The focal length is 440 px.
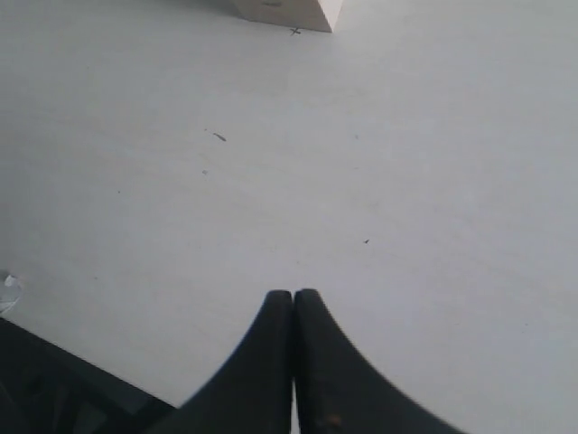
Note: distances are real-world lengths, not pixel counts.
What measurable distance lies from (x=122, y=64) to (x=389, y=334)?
33.6 cm

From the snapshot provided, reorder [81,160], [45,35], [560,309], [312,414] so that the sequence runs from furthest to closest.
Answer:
[45,35] > [81,160] > [560,309] > [312,414]

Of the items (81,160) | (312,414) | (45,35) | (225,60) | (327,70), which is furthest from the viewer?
(45,35)

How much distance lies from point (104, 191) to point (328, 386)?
0.380m

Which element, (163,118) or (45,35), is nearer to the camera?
(163,118)

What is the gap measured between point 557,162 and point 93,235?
37.3cm

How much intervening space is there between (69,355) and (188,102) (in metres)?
0.249

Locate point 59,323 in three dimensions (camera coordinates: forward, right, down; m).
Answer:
(0.406, -0.206, 0.112)

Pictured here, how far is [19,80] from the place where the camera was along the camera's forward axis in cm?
46.5

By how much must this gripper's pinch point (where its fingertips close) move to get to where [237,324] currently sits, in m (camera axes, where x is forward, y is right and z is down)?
(0.228, -0.040, 0.064)

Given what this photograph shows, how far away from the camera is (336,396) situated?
2.76 inches

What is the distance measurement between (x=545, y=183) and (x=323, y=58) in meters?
0.183

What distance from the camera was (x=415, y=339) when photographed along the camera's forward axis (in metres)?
0.304

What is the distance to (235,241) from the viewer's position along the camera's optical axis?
0.359 m

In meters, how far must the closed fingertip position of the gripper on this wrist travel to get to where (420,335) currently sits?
0.211

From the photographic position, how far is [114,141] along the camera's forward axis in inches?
16.28

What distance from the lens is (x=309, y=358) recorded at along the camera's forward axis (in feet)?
0.273

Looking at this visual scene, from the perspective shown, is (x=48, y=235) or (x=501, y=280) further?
(x=48, y=235)

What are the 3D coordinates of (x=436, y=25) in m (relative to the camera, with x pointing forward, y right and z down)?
(0.329, 0.110, -0.127)

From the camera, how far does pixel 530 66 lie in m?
0.305

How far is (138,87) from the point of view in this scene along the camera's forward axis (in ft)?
1.355

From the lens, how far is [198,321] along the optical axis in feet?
1.181

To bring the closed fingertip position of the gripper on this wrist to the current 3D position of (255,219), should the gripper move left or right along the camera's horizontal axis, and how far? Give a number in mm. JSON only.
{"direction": "left", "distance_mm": 27}

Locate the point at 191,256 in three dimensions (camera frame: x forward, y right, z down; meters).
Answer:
(0.370, -0.079, 0.047)

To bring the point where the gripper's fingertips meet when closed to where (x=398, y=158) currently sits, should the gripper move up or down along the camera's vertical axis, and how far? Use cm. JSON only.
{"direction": "up", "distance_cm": 6.3}

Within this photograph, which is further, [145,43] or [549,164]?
[145,43]

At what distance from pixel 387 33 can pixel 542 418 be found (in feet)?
0.918
